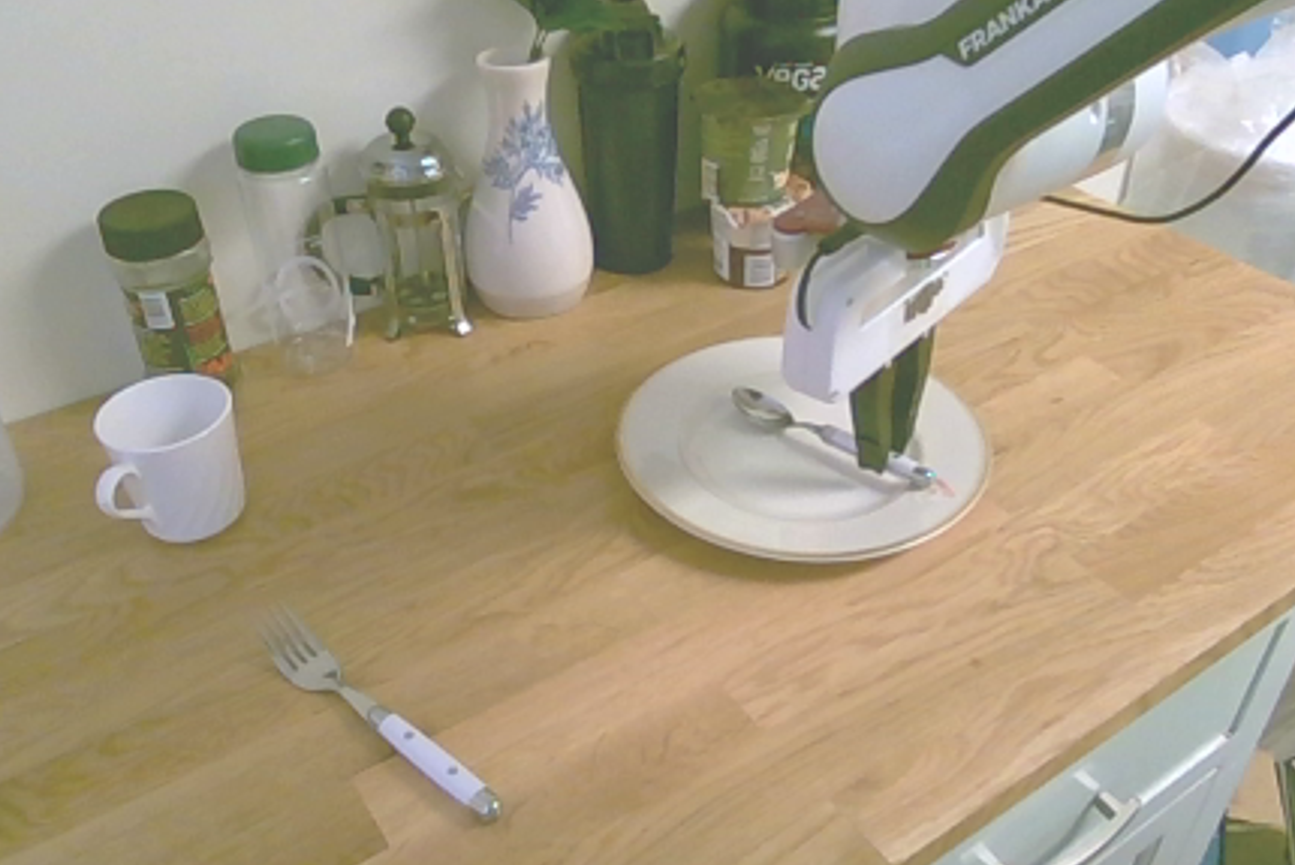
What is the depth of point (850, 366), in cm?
67.9
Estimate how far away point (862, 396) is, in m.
0.755
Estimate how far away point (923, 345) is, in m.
0.756
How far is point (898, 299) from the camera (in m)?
0.694
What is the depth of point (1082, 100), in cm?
44.9
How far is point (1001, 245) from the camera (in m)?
0.766
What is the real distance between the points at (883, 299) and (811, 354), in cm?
6.0
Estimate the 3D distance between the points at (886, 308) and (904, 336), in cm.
3.6
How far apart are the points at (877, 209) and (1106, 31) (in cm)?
12.6
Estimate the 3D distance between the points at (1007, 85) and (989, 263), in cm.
31.6
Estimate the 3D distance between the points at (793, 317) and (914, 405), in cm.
15.7
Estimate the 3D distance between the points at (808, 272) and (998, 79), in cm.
18.6
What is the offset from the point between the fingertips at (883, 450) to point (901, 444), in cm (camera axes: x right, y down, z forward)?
1.1, -0.4, -0.4
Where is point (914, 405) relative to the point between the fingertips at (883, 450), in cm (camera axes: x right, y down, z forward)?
1.6, -3.0, -1.9
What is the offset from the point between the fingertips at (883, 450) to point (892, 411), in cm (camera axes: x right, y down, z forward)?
-0.3, -2.5, -3.9
